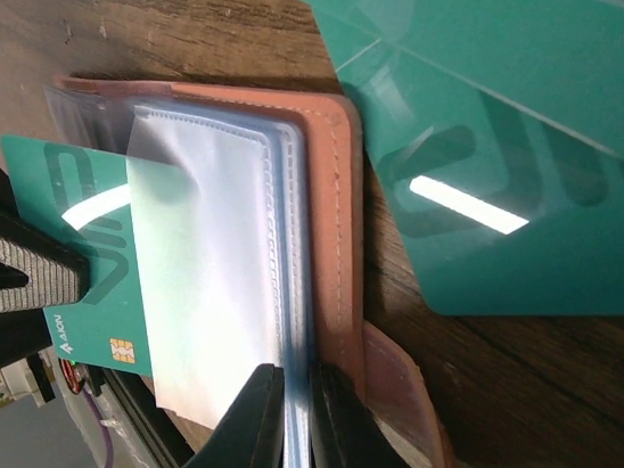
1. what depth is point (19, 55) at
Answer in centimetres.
21.5 cm.
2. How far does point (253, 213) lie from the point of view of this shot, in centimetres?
8.5 cm.
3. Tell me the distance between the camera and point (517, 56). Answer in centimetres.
4.9 cm.
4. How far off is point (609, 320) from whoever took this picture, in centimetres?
5.3 cm.
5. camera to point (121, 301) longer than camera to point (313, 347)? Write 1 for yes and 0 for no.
1
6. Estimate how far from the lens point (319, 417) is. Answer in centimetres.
7.4 cm.
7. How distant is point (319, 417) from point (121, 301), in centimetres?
8.7 cm.
